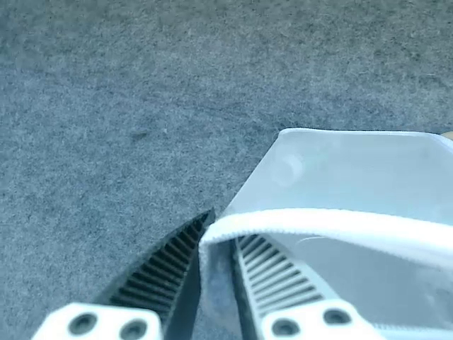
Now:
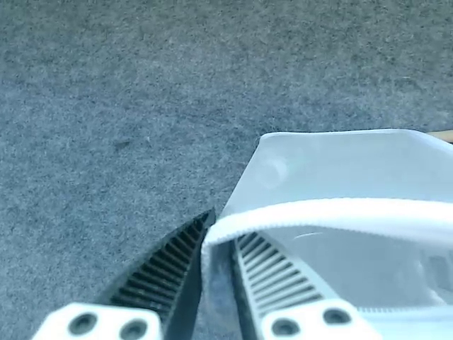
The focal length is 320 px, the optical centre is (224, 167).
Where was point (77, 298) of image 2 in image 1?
[92, 287]
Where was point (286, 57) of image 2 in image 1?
[307, 51]
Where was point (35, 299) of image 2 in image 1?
[51, 287]
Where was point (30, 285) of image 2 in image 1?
[46, 272]
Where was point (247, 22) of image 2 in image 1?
[268, 14]
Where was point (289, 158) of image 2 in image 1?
[308, 154]
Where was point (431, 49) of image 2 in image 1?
out of view
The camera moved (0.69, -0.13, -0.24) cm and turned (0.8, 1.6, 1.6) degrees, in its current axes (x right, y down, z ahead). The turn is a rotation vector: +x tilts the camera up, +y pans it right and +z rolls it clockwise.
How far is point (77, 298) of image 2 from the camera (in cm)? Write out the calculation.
Match in image 1: (92, 287)
Lens distortion: small
Corrected for the turn = (92, 287) rotated by (-0.8, -1.6, -1.6) degrees = (84, 297)
Shift in x = 84 − 77 = 7 px, too small to triangulate
Depth by eye ≈ 26.6 cm
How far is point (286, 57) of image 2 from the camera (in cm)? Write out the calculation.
Match in image 1: (307, 51)
Lens distortion: small
Corrected for the turn = (307, 51) rotated by (-0.8, -1.6, -1.6) degrees = (294, 55)
Shift in x = 294 − 286 = 8 px, too small to triangulate
Depth by eye ≈ 29.3 cm
